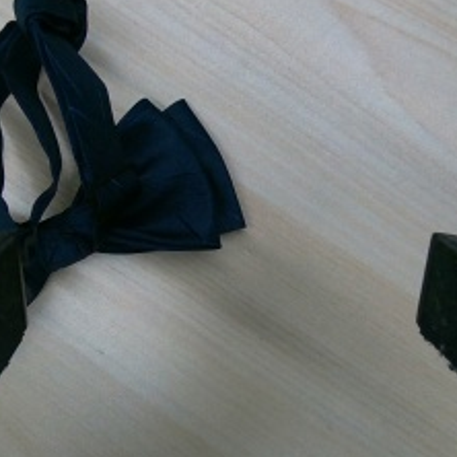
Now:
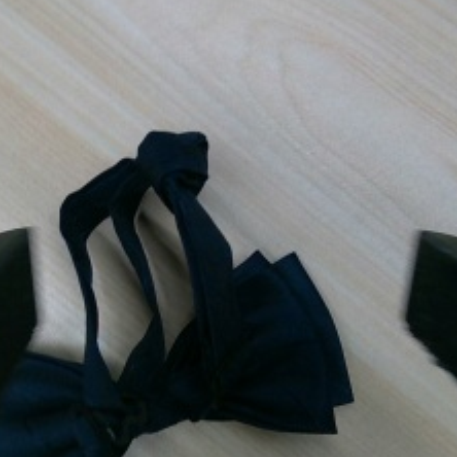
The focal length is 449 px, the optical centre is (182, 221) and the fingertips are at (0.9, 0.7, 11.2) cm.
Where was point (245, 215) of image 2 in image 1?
[138, 72]
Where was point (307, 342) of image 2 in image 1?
[193, 174]
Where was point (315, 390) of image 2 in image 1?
[202, 213]
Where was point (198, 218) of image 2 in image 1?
[67, 58]
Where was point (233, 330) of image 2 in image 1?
[114, 161]
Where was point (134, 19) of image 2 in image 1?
out of view
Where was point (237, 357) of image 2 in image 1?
[121, 184]
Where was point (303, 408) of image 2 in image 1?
[191, 229]
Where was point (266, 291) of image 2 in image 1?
[154, 134]
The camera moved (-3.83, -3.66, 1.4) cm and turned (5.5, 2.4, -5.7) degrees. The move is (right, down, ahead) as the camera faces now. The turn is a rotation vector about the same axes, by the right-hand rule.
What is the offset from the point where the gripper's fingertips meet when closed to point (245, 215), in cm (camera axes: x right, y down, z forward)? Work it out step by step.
Same point in image 1: (138, 72)
Lens distortion: small
With the camera's turn undone = (138, 72) rotated by (-5.5, -2.4, 5.7) degrees = (133, 113)
Parallax in x = 133 − 245 = -112 px
Pixels from centre = 133 − 182 = -49 px
Depth = (focal length × move right − pixels from centre × move ahead) ÷ parallax = (449 × (-3.83) − (-49) × 1.4) ÷ (-112) = (-1719.67 − (-68.6)) ÷ (-112) = -1651.07 ÷ (-112) = 14.7 cm
Right of the camera = (x − centre x) × depth ÷ focal length = (245 − 182) × 14.7 ÷ 449 = 2.1 cm
Down from the camera = (y − centre y) × depth ÷ focal length = (215 − 221) × 14.7 ÷ 449 = -0.2 cm
Offset = (right, down, depth) − fingertips = (2.1, -0.2, 14.7) − (0.9, 0.7, 11.2) = (1.2, -0.9, 3.5) cm
Is that point where the fingertips would close? no
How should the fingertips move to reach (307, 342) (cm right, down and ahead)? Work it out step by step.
Same point in image 1: (193, 174)
Lens distortion: small
With the camera's turn undone = (193, 174) rotated by (-5.5, -2.4, 5.7) degrees = (177, 218)
Parallax in x = 177 − 307 = -130 px
Pixels from centre = 177 − 182 = -5 px
Depth = (focal length × move right − pixels from centre × move ahead) ÷ parallax = (449 × (-3.83) − (-5) × 1.4) ÷ (-130) = (-1719.67 − (-7)) ÷ (-130) = -1712.67 ÷ (-130) = 13.2 cm
Right of the camera = (x − centre x) × depth ÷ focal length = (307 − 182) × 13.2 ÷ 449 = 3.7 cm
Down from the camera = (y − centre y) × depth ÷ focal length = (342 − 221) × 13.2 ÷ 449 = 3.6 cm
Offset = (right, down, depth) − fingertips = (3.7, 3.6, 13.2) − (0.9, 0.7, 11.2) = (2.8, 2.9, 2.0) cm
Is that point where the fingertips would close? no
